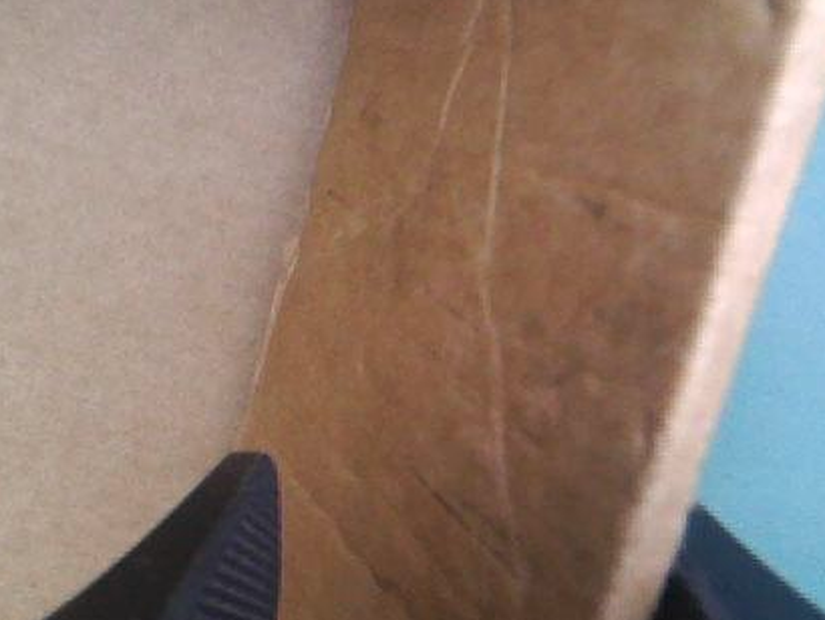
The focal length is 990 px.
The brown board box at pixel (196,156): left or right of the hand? left
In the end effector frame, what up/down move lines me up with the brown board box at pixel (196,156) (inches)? 1.0in up
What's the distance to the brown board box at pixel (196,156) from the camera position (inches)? ~7.5in
